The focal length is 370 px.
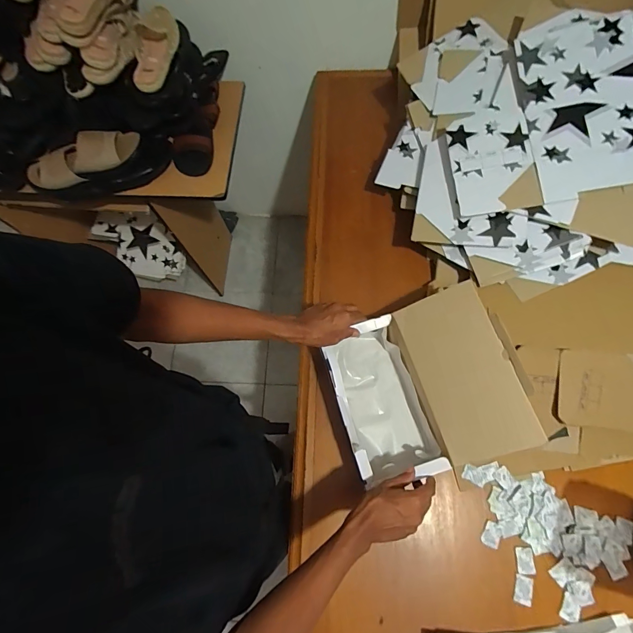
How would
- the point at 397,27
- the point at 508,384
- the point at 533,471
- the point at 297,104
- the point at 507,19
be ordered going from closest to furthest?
the point at 508,384 → the point at 533,471 → the point at 507,19 → the point at 397,27 → the point at 297,104

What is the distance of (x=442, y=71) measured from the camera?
77.2 cm

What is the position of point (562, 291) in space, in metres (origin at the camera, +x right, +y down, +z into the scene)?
(0.464, -0.046, 0.688)

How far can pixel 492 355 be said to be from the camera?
0.60 metres

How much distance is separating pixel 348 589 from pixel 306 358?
0.41m

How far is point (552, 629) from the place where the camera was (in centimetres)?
58.8

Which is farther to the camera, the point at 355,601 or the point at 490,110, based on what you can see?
the point at 490,110

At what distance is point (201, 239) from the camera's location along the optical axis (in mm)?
1292

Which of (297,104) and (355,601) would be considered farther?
(297,104)

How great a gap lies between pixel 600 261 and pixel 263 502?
0.73 meters

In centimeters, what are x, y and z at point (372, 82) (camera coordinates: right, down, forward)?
(14.6, -61.6, 95.9)

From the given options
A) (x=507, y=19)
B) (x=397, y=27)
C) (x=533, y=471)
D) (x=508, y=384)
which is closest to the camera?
(x=508, y=384)

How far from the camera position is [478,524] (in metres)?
0.65

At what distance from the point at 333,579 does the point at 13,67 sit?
109.9 cm

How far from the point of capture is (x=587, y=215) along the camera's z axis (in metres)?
0.65

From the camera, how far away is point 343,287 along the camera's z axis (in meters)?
0.81

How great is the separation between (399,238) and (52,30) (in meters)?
0.80

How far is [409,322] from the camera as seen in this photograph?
2.194 feet

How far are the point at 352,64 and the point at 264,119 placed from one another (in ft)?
1.18

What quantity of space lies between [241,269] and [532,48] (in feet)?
4.09

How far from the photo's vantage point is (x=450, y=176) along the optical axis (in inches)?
27.93

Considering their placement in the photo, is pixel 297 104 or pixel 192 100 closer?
pixel 192 100

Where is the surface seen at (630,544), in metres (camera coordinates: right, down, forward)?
(0.538, 0.390, 0.625)
